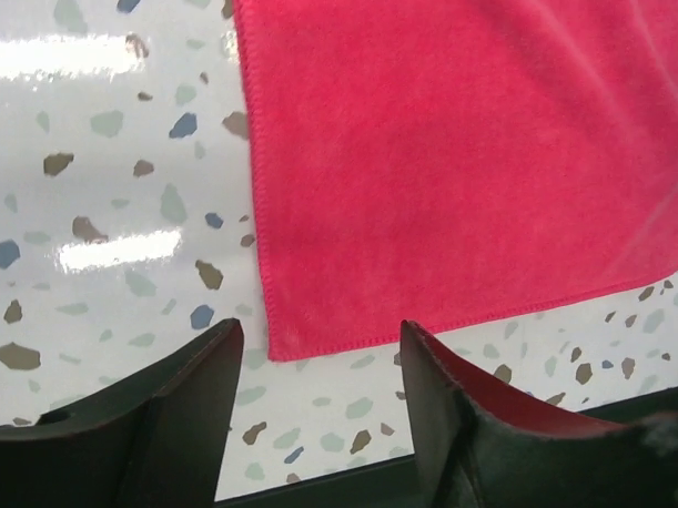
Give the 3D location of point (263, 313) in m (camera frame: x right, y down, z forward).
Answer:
(-0.044, 0.035, 0.253)

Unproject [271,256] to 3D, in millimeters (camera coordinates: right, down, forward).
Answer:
(-37, 2, 240)

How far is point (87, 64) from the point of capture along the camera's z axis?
19.7cm

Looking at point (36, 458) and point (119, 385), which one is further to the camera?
point (119, 385)

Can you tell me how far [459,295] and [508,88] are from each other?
12.5cm

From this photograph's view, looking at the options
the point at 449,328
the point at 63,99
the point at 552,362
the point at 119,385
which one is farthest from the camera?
the point at 552,362

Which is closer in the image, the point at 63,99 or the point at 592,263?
the point at 63,99

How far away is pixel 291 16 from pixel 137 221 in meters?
0.13

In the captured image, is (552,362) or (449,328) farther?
(552,362)

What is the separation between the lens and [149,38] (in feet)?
0.65

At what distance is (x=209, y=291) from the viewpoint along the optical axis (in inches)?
9.53

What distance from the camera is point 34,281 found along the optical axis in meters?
0.22

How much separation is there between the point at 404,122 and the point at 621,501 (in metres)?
0.21

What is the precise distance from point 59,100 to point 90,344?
12.7 centimetres

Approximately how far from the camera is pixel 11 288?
0.22m

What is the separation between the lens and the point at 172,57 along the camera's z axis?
0.20 meters

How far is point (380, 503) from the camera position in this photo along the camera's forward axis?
31.3 cm

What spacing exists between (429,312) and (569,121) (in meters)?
0.14

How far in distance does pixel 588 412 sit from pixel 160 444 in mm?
355

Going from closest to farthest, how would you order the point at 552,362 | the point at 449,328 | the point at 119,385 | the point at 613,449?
the point at 613,449 < the point at 119,385 < the point at 449,328 < the point at 552,362

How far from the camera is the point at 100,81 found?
0.20m

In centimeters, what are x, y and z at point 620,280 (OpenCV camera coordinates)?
(19.6, 1.8, 29.5)

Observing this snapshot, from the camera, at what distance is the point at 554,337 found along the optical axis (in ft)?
1.01
